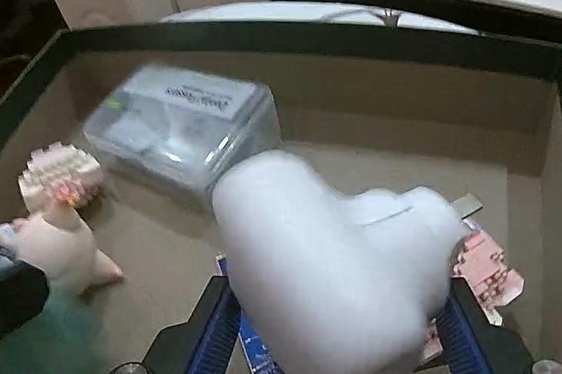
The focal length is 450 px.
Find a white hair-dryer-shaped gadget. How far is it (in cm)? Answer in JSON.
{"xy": [341, 282], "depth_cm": 8.4}
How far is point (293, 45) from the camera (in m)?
0.21
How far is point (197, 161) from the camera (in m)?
0.20
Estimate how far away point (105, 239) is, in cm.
20.0
